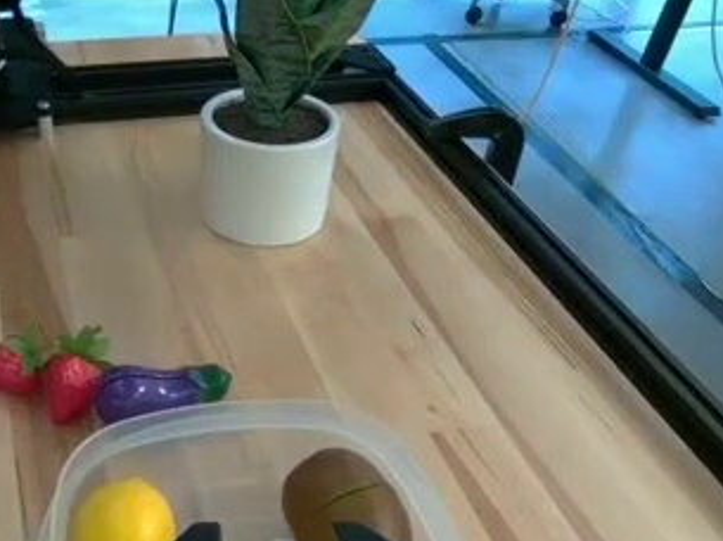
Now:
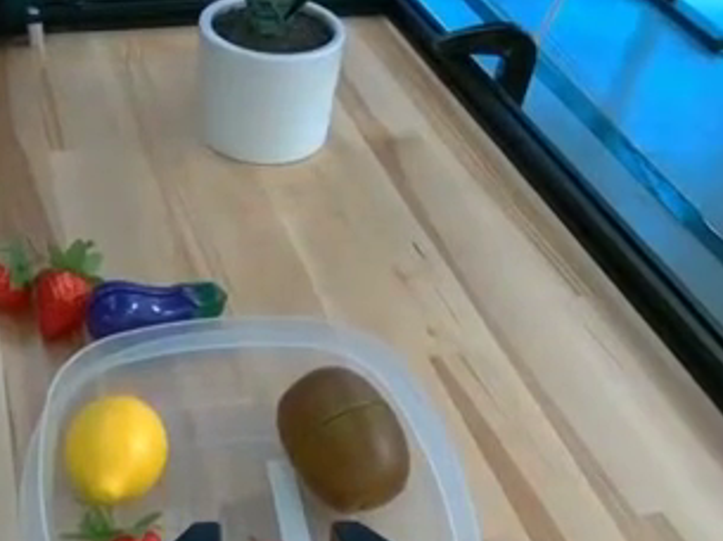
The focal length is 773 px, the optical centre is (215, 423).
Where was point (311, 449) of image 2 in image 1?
[316, 530]
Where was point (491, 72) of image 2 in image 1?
[482, 154]
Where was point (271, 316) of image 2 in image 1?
[275, 399]
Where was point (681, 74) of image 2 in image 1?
[670, 141]
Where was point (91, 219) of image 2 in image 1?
[99, 303]
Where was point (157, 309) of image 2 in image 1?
[164, 392]
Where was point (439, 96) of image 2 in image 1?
[433, 177]
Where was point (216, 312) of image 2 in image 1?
[221, 394]
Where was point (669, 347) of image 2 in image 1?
[666, 419]
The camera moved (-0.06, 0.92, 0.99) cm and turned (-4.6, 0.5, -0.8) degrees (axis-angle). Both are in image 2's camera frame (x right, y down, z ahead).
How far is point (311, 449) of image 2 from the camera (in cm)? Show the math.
Match in image 1: (316, 530)
Lens distortion: small
With the camera's turn undone = (316, 530) rotated by (4.6, -0.5, 0.8) degrees = (307, 469)
Disparity in y = 469 - 449 = 20 px
Pixels from centre = 469 - 423 = 46 px
Depth = (focal length * move down - pixels from centre * move ahead) / disparity = (773 * 0.92 - 46 * 0.99) / 20 = (711.16 - 45.54) / 20 = 665.62 / 20 = 33.3 cm
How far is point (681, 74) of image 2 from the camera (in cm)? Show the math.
Match in image 1: (670, 141)
Lens distortion: small
With the camera's turn undone = (670, 141) rotated by (4.6, -0.5, 0.8) degrees = (680, 77)
Disparity in y = 77 - 74 = 3 px, too small to triangulate
Depth: about 285.4 cm
